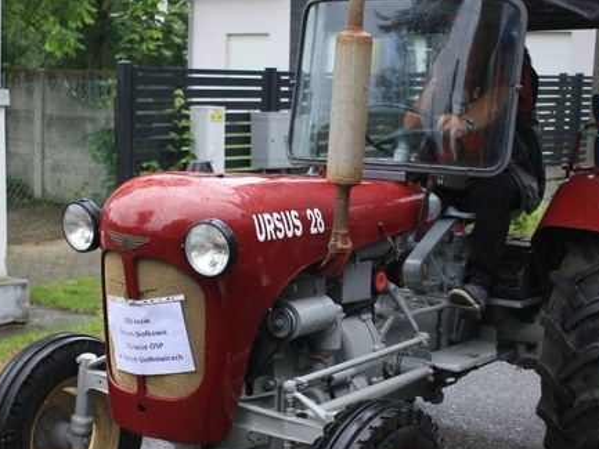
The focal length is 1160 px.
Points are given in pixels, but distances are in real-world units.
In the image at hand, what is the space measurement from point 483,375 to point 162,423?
12.4ft

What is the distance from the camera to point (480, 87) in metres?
4.74

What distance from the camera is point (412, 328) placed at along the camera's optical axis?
15.8 ft

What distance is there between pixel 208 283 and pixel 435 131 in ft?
4.72

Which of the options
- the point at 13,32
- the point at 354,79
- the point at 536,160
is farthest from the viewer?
the point at 13,32

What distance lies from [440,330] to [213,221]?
1912mm

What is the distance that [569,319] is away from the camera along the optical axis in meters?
4.91

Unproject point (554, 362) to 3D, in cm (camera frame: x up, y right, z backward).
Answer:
(-58, 106, -492)

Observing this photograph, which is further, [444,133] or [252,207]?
[444,133]

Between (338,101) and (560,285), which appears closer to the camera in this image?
(338,101)

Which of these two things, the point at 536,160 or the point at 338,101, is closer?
the point at 338,101

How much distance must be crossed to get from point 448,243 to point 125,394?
1.82 metres

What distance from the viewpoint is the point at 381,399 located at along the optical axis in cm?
397

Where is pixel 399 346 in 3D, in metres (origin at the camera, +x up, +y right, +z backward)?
(-0.47, 0.39, -4.53)

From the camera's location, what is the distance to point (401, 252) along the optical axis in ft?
16.0

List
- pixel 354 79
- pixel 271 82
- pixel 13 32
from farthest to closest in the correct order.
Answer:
pixel 13 32 → pixel 271 82 → pixel 354 79

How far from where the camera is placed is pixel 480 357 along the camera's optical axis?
5.20m

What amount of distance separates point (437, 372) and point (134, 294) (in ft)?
5.58

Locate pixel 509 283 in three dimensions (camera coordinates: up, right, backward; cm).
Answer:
(-28, 98, -549)

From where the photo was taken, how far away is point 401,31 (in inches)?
191

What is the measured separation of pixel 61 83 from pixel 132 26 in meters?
1.63

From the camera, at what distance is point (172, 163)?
12151 millimetres

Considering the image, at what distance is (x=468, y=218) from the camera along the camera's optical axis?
520 cm
